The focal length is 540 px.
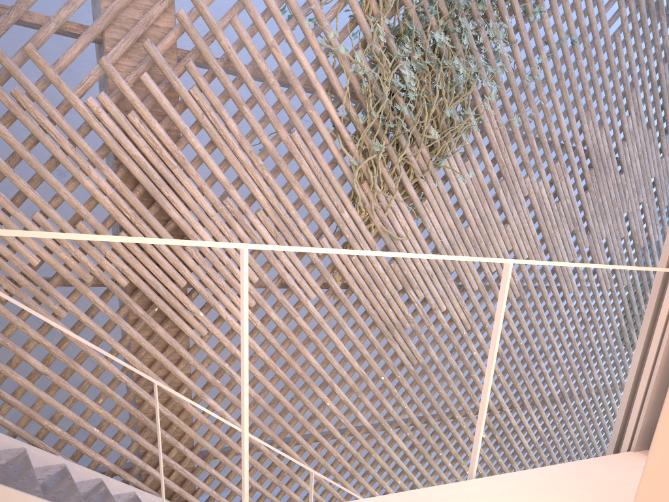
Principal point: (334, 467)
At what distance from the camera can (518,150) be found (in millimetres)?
2902

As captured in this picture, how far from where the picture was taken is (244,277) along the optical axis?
86 centimetres

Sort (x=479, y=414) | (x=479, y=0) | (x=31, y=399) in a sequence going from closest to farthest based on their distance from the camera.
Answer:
1. (x=479, y=414)
2. (x=479, y=0)
3. (x=31, y=399)

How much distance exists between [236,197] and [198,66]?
0.47 metres

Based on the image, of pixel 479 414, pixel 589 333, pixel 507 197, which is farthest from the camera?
pixel 589 333

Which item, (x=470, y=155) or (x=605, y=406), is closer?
(x=470, y=155)

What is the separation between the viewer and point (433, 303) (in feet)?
9.41

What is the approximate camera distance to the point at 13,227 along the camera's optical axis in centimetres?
176

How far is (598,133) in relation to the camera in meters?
3.10

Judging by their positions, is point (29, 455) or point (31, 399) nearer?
point (29, 455)

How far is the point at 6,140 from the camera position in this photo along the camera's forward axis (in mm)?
1675

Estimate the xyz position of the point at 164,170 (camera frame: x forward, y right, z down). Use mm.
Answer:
(1940, -614, -1069)

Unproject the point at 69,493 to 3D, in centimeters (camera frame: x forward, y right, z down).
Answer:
(185, -91, 9)

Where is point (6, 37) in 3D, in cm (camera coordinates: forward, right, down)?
(273, -166, -218)

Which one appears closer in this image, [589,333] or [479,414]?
[479,414]

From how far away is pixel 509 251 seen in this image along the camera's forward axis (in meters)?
3.13

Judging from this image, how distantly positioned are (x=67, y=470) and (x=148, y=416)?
1.41ft

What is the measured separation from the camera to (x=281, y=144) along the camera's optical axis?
3.51 metres

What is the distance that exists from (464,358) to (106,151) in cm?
207

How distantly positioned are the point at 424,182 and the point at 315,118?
0.64 meters

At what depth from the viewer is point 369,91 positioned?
7.29 feet

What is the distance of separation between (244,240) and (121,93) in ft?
2.03

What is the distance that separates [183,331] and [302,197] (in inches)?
29.8
